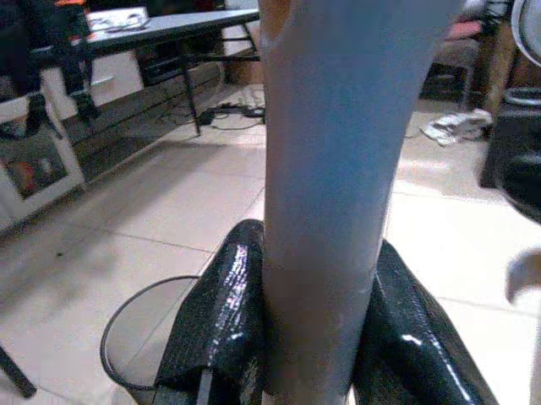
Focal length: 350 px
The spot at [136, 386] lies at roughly 54.3 centimeters from the camera.
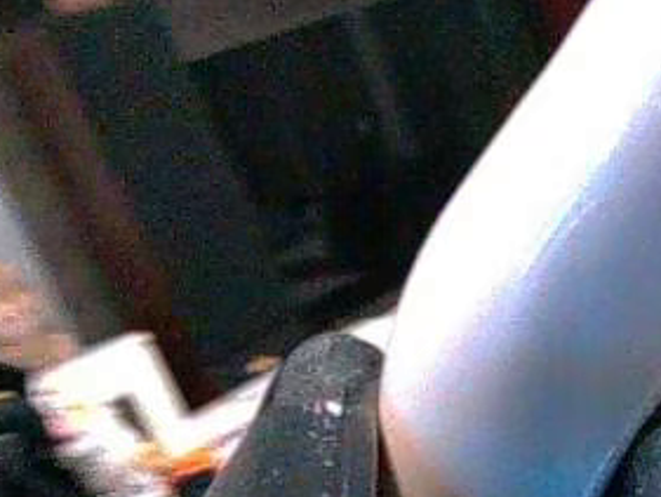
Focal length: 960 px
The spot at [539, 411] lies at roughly 6.9 centimeters from the camera.
